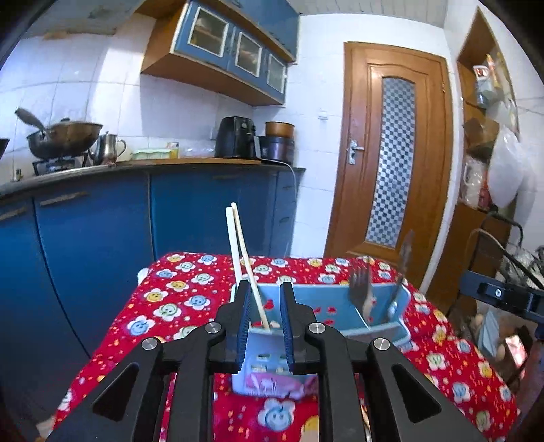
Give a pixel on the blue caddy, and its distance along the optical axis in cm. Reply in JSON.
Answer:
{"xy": [326, 299], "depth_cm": 20.1}

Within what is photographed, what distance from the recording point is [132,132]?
842 mm

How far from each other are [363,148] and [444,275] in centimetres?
106.8

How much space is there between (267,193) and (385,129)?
0.970m

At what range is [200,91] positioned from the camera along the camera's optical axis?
1.119 m

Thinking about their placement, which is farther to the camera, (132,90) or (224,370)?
(132,90)

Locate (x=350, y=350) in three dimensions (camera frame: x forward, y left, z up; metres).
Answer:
(0.067, -0.032, -0.045)

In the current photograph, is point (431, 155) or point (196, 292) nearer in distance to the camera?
point (196, 292)

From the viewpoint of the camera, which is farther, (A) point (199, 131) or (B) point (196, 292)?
(A) point (199, 131)

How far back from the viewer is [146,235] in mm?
603

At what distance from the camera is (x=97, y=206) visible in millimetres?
428

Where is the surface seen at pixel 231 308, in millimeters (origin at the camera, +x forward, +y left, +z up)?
(95, 17, -36)

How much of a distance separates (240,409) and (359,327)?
0.150m

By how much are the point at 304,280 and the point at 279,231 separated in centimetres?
110.1

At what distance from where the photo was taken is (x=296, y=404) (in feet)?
0.528

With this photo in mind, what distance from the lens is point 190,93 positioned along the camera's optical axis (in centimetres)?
106.2

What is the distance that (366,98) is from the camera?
1170 mm

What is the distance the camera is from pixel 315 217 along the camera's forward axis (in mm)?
1631
